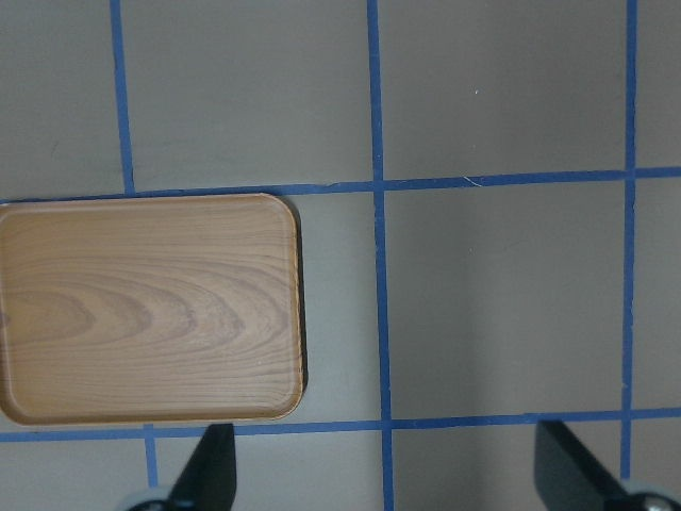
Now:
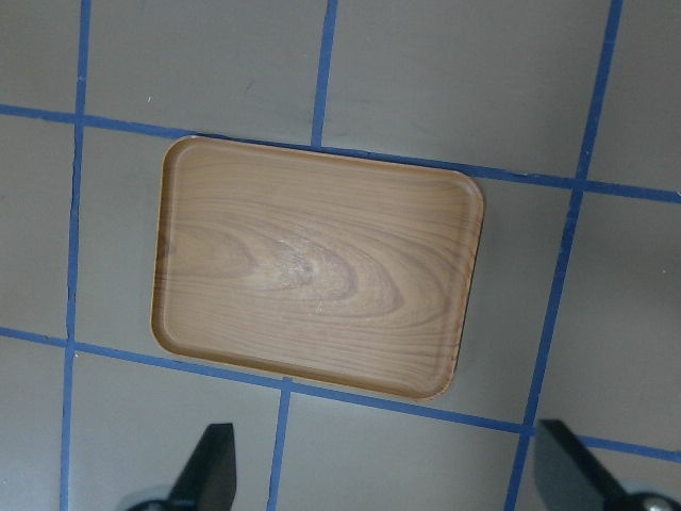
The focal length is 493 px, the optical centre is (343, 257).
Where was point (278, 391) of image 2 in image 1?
[141, 440]
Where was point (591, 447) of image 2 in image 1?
[448, 427]
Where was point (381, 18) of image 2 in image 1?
[166, 65]
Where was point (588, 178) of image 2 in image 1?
[385, 178]
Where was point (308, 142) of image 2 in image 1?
[121, 190]
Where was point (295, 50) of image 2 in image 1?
[91, 106]
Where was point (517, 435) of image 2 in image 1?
[379, 432]
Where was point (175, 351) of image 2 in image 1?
[28, 423]
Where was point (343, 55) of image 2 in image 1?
[138, 104]
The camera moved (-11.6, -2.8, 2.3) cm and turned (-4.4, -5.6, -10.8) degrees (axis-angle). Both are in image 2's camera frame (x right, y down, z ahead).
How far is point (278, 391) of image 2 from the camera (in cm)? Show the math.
Match in image 1: (141, 440)
Lens distortion: small
With the camera's turn undone = (141, 440) rotated by (4.4, 5.6, 10.8) degrees = (174, 359)
Shift in x = 174 - 278 = -104 px
Pixels from centre = 174 - 343 = -169 px
Depth = (focal length × move right - pixels from centre × move ahead) / shift = (493 × (-11.6) - (-169) × 2.3) / (-104) = (-5718.8 - (-388.7)) / (-104) = -5330.1 / (-104) = 51.3 cm
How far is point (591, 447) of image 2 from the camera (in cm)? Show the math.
Match in image 1: (448, 427)
Lens distortion: small
With the camera's turn undone = (448, 427) rotated by (4.4, 5.6, 10.8) degrees = (466, 410)
Shift in x = 466 - 591 = -125 px
Pixels from centre = 466 - 343 = 123 px
Depth = (focal length × move right - pixels from centre × move ahead) / shift = (493 × (-11.6) - 123 × 2.3) / (-125) = (-5718.8 - 282.9) / (-125) = -6001.7 / (-125) = 48.0 cm
